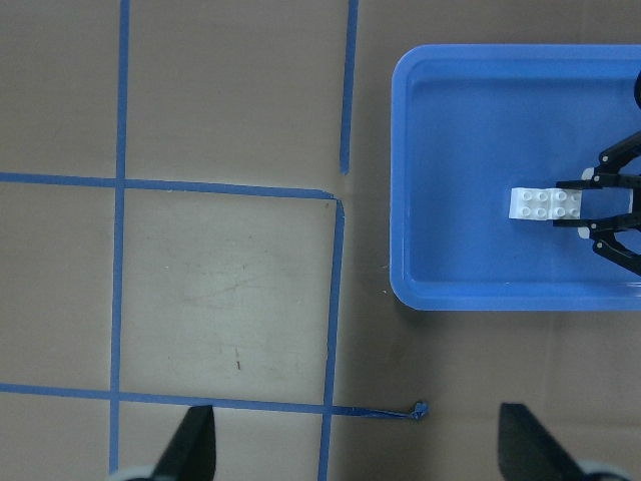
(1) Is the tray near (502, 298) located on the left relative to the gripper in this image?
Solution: no
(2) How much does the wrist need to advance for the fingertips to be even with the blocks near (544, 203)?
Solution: 32.3 cm
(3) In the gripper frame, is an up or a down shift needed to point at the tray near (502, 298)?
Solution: down
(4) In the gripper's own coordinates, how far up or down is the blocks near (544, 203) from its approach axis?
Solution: 6.3 cm up
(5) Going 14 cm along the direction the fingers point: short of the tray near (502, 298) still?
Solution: yes
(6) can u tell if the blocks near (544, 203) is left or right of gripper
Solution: right
